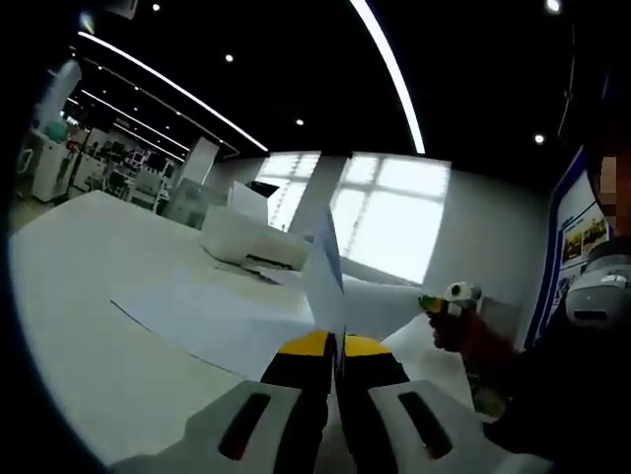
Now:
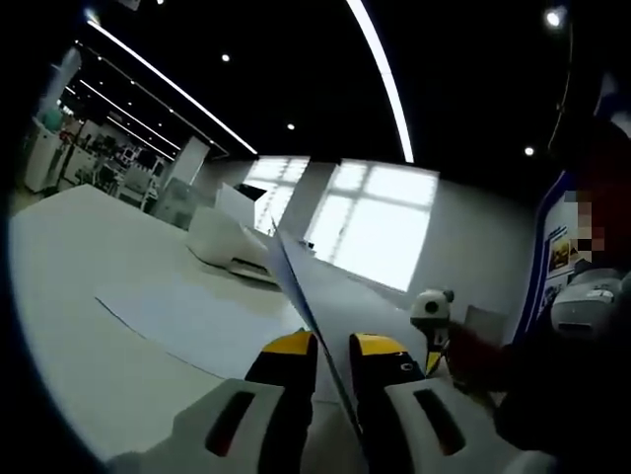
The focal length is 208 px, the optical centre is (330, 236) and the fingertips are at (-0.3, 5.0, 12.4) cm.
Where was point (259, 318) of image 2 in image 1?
[275, 314]
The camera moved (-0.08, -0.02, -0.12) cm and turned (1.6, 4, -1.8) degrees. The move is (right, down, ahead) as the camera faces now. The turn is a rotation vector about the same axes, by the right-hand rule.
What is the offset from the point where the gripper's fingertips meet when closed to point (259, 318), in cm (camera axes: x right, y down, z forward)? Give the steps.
Same point in image 1: (275, 314)
Lens distortion: small
Corrected for the turn = (275, 314) rotated by (-1.6, -4, 1.8) degrees = (256, 320)
Shift in x = 256 − 259 = -3 px, too small to triangulate
Estimated depth ≈ 33.3 cm
Right of the camera ≈ -12.4 cm
Down from the camera ≈ 14.4 cm
From the fingertips = (right, down, depth) − fingertips = (-12.4, 14.4, 33.3) − (-0.3, 5.0, 12.4) = (-12.1, 9.4, 20.9) cm
Is that point where the fingertips would close? no
